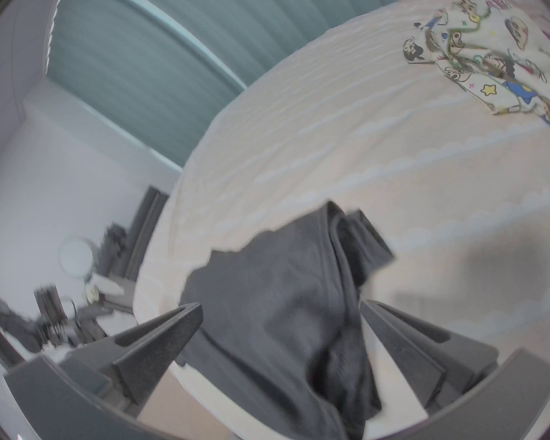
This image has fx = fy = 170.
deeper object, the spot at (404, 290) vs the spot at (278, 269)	the spot at (278, 269)
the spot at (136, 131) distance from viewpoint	1.678 m
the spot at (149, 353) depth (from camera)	0.046 m
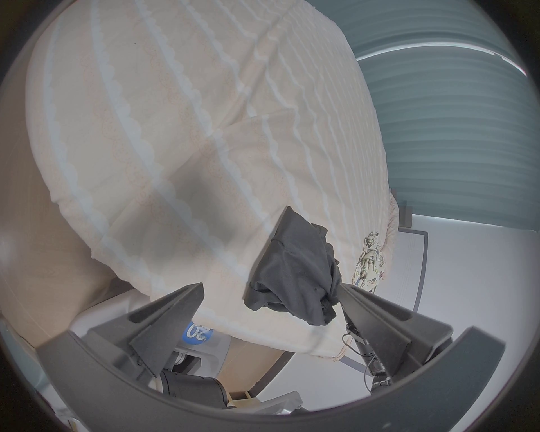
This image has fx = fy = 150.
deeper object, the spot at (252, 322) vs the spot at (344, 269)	the spot at (344, 269)
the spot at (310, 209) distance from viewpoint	0.283 m
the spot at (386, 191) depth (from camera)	0.959 m
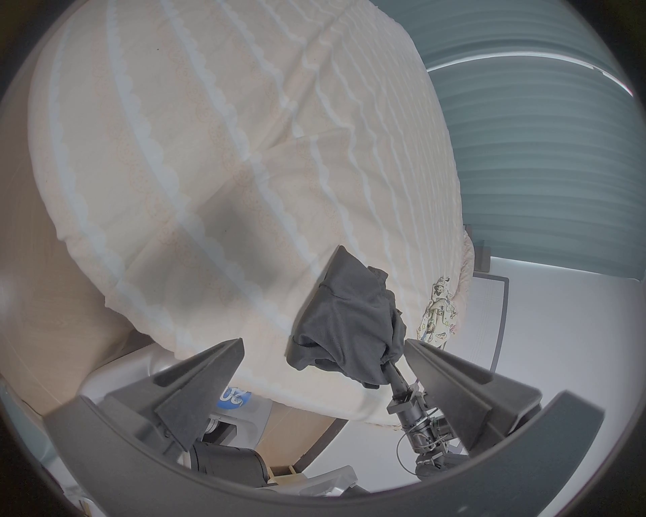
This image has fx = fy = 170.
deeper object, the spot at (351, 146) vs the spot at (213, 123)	the spot at (351, 146)
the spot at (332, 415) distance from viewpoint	0.312 m
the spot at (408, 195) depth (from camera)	0.376 m
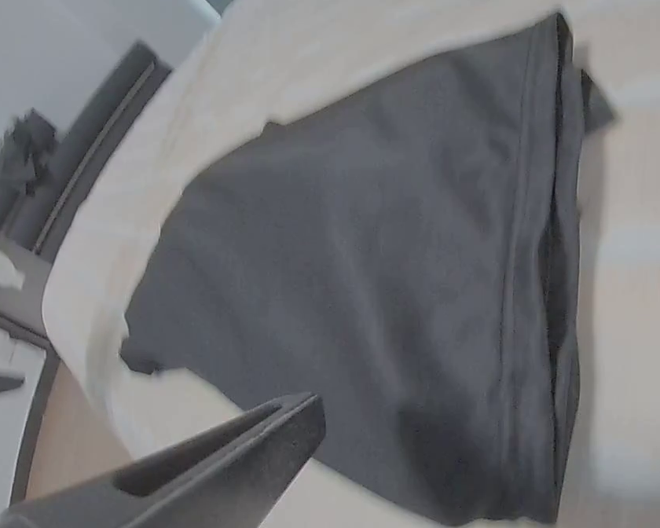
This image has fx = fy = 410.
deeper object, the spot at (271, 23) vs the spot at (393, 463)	the spot at (271, 23)
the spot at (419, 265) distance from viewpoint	0.148 m
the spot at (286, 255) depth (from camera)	0.197 m
